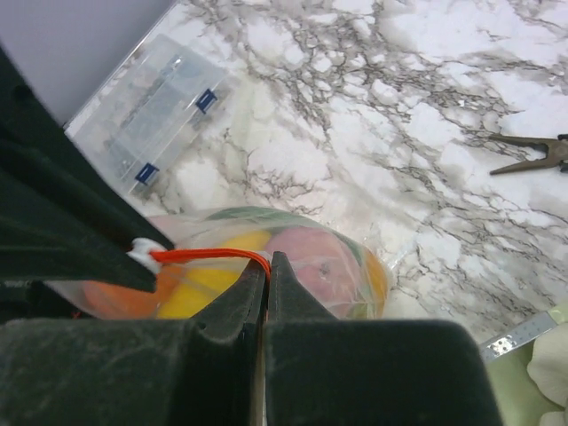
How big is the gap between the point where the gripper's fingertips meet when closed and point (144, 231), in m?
0.05

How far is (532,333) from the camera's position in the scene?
0.748 feet

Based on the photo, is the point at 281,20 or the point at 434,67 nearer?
the point at 434,67

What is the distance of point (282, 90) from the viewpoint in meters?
0.45

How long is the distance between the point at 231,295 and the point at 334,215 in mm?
293

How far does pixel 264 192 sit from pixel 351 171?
10.3 centimetres

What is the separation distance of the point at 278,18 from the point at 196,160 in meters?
0.23

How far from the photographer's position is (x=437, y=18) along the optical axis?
407mm

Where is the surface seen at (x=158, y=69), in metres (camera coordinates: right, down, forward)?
(-0.187, -0.213, 0.506)

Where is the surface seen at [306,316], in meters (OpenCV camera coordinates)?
(0.005, 0.023, 0.080)

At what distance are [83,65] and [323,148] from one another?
444 millimetres

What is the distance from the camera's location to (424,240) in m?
0.34

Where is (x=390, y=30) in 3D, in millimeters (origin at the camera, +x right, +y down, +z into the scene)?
(127, -225, 422)

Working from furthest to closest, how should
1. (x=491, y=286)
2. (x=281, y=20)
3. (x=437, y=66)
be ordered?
1. (x=281, y=20)
2. (x=437, y=66)
3. (x=491, y=286)

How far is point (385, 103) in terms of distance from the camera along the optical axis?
1.304 feet

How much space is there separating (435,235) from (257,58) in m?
0.33

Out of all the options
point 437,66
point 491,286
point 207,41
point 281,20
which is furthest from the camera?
point 207,41

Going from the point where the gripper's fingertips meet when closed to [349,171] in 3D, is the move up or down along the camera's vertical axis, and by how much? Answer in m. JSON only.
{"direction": "up", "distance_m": 0.068}

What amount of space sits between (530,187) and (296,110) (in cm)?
26.3

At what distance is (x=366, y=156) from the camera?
1.270 feet

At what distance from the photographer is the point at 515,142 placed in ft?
1.11

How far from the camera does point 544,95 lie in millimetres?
347

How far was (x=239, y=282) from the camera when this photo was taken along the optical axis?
0.350 feet

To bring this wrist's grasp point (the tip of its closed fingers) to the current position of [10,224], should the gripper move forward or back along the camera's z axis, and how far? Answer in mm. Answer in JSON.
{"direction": "back", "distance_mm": 41}

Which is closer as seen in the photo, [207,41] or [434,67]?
[434,67]

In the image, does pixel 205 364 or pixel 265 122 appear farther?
pixel 265 122

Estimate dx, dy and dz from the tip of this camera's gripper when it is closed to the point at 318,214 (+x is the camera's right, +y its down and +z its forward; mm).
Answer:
(41, -20, 237)
